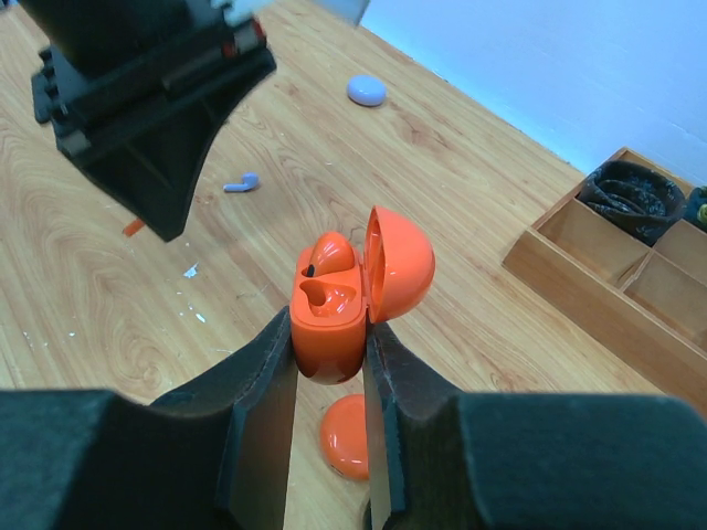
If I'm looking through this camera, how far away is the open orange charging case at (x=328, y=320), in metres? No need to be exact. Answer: About 0.11 m.
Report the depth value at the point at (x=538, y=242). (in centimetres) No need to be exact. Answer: About 36 cm.
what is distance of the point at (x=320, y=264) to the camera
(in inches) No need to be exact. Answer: About 5 in.
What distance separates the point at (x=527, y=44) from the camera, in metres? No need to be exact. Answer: About 0.57 m.
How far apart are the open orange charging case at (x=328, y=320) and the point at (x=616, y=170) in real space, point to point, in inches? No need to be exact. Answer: About 17 in.
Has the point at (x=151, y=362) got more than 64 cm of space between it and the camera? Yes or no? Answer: No.
